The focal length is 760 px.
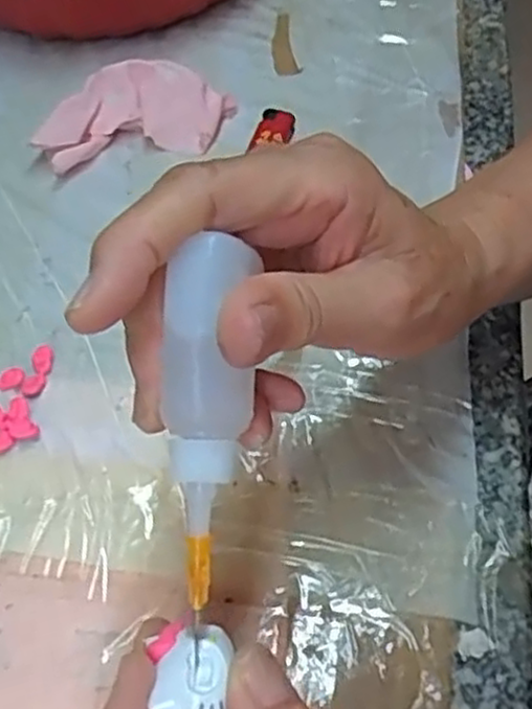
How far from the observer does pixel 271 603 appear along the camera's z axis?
272 mm

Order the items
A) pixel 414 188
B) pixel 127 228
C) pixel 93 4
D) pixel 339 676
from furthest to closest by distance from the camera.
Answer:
pixel 93 4 → pixel 414 188 → pixel 339 676 → pixel 127 228

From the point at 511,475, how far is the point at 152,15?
36.3cm

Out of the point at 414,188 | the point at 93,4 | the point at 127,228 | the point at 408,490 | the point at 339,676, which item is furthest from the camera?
the point at 93,4

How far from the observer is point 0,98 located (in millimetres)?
467

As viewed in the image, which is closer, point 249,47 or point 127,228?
point 127,228

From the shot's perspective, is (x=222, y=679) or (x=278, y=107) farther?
(x=278, y=107)

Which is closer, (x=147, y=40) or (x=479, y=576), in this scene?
(x=479, y=576)

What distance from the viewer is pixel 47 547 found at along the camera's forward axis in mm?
287

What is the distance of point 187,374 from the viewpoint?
18.9 cm

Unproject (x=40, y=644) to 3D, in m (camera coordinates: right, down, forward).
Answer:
(-0.077, 0.099, 0.268)

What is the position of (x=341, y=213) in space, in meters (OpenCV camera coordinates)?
(0.020, -0.037, 0.200)

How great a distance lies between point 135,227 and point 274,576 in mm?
151

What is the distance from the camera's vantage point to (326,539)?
0.28 m

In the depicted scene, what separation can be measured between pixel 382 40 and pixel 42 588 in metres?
0.39

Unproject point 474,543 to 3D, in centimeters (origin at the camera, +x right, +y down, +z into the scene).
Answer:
(7.8, 7.0, 28.7)

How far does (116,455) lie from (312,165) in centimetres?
16.2

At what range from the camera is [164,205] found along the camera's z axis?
17.9 centimetres

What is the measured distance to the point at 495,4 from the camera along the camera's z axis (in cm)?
52.7

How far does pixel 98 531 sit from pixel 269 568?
66 mm

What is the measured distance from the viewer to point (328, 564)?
11.01 inches

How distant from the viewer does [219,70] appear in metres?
0.45

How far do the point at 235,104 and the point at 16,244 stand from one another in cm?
15.0
